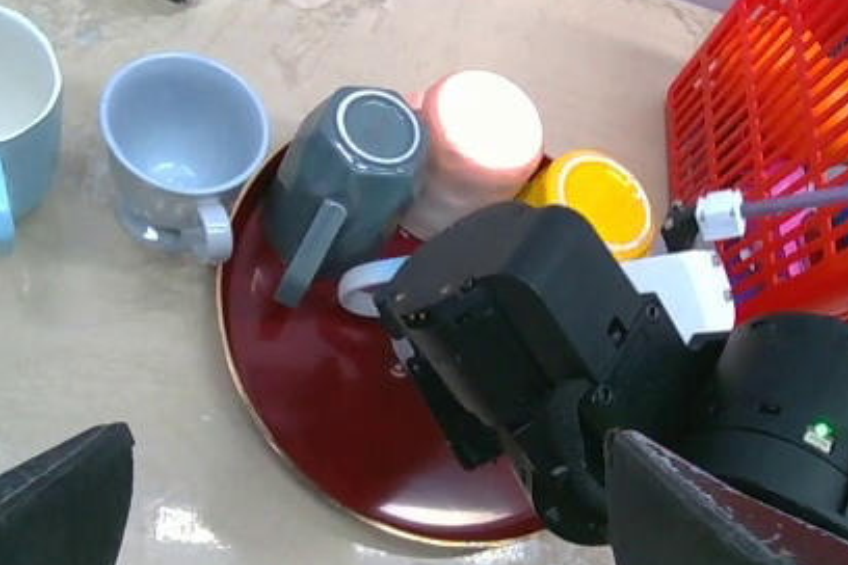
Does the upturned dark grey mug stretch wider than 0.17 m? Return a boolean.
Answer: false
Please compute the straight-line distance between the plate at pixel x=337, y=414 and the upturned dark grey mug at pixel x=356, y=160. A rough figure will do.
Answer: about 0.15 m
how long is the upturned dark grey mug
A rough figure will do.
Answer: about 0.13 m
